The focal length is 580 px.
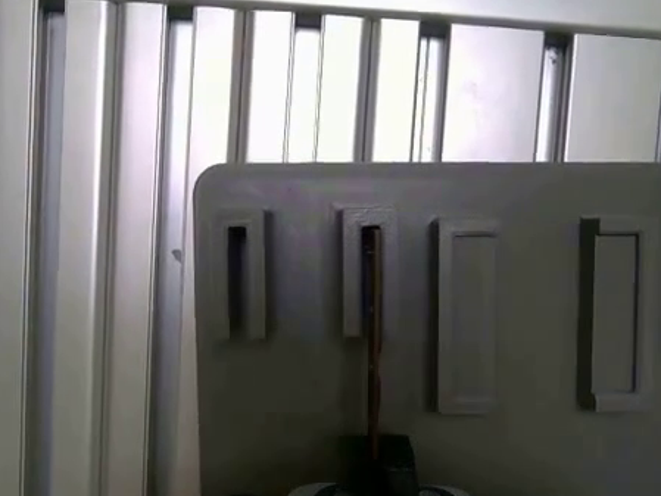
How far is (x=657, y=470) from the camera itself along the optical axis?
0.597 feet

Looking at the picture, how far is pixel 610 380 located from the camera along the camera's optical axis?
174 mm

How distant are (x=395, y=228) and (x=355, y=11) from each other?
7.0cm

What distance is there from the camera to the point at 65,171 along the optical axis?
0.18 m

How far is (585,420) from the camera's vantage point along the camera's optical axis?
0.18 meters

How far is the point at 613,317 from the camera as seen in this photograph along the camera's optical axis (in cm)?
17.4

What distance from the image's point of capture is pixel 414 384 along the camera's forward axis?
0.18 meters

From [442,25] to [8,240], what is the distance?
0.501 feet

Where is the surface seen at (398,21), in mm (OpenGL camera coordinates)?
(21, 71, -185)

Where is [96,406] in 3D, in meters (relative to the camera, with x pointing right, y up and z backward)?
(-0.075, -0.051, -0.184)

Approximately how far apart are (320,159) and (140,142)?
56 mm

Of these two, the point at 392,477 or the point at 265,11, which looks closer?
the point at 392,477

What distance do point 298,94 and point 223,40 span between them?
0.03m

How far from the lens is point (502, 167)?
17.7cm

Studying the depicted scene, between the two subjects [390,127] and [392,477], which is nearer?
[392,477]

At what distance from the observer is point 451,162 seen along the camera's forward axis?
0.18m

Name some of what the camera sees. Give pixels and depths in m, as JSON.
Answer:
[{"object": "grey holder", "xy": [295, 405], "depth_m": 0.177}]
